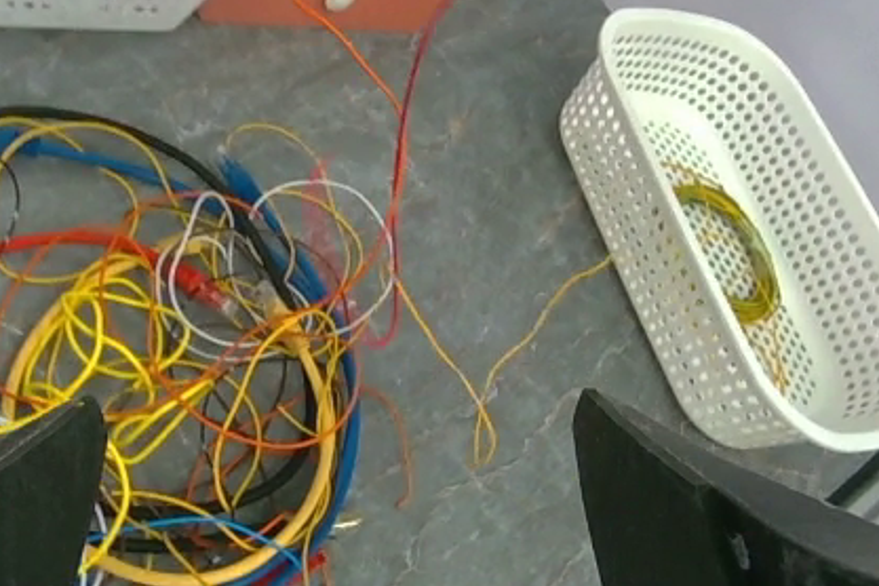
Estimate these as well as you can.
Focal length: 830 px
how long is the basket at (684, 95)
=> approx. 35.0 cm
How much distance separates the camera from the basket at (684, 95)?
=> approx. 72.7 cm
